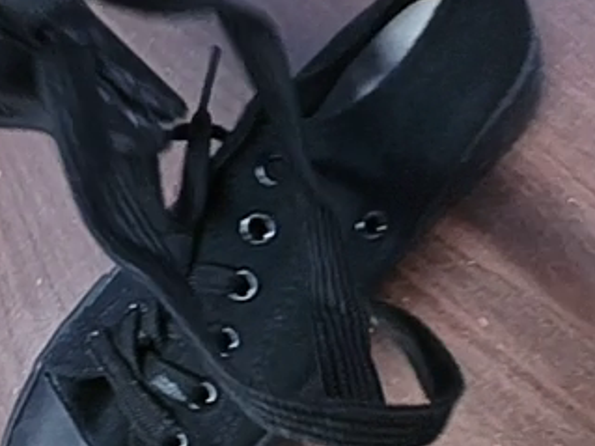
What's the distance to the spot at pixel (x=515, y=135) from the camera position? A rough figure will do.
8 inches
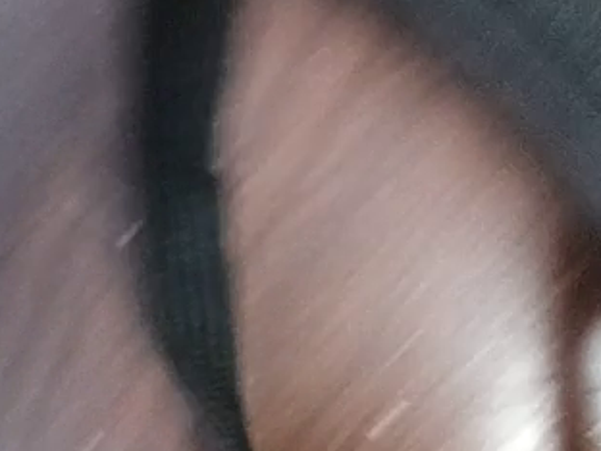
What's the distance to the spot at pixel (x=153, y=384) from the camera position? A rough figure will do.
4 inches
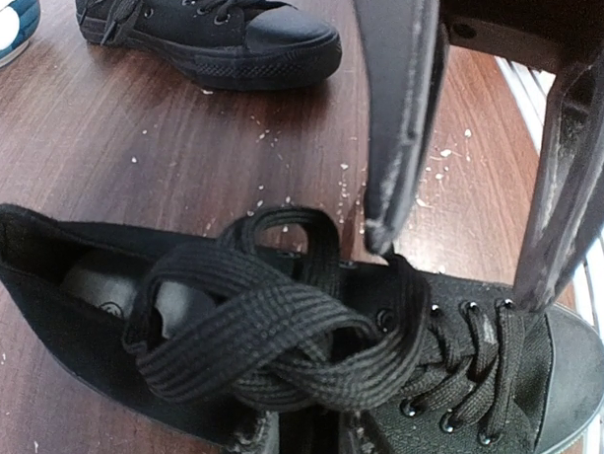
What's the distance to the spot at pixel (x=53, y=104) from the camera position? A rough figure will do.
8 inches
